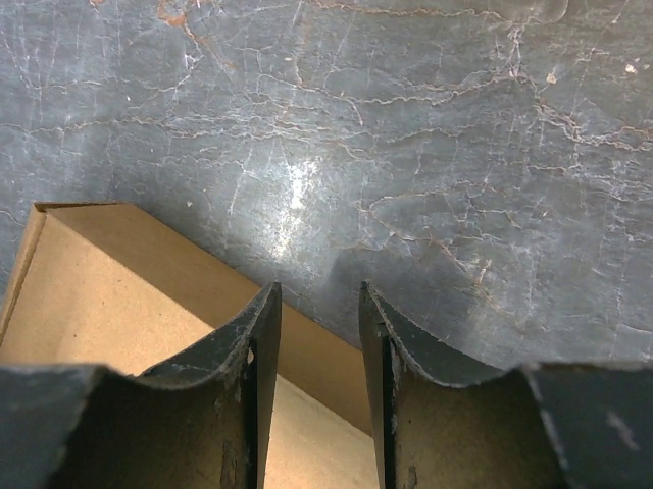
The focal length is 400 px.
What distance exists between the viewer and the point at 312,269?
184 mm

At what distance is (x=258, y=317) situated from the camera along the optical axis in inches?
4.33

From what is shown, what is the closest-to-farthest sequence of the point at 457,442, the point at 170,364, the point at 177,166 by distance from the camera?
the point at 457,442, the point at 170,364, the point at 177,166

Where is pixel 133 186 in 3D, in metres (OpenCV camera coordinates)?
(-0.099, -0.030, 0.205)

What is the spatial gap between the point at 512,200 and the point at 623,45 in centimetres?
6.6

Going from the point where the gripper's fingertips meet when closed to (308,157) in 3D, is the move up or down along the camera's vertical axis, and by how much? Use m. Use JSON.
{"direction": "up", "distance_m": 0.058}

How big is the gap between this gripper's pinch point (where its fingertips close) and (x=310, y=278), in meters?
0.04

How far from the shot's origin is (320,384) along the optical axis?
0.14 meters

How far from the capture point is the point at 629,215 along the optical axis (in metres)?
0.15

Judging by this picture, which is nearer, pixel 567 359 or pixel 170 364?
pixel 170 364

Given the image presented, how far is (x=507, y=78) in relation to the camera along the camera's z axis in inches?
6.08

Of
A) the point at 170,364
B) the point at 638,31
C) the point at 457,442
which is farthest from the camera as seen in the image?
the point at 638,31

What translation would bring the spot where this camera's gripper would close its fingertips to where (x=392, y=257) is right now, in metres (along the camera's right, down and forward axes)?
(0.032, -0.013, 0.025)

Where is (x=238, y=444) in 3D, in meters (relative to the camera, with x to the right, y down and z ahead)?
(-0.016, 0.038, 0.075)

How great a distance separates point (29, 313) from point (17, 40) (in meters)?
0.16

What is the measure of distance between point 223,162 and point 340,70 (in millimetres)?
68

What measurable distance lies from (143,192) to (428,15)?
0.16 metres

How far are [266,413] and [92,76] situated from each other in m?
0.20

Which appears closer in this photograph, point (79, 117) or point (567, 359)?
point (567, 359)

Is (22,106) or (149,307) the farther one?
(22,106)

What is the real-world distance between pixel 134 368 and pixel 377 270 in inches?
4.17

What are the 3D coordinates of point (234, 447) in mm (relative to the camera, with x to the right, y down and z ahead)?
(-16, 37, 71)

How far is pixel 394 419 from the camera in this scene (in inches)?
3.21

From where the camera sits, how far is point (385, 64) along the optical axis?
166 millimetres

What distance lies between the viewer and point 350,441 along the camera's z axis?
0.13 metres

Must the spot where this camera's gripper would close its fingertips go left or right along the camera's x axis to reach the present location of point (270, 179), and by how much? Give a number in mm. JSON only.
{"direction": "left", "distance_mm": 23}

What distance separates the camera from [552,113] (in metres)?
0.15
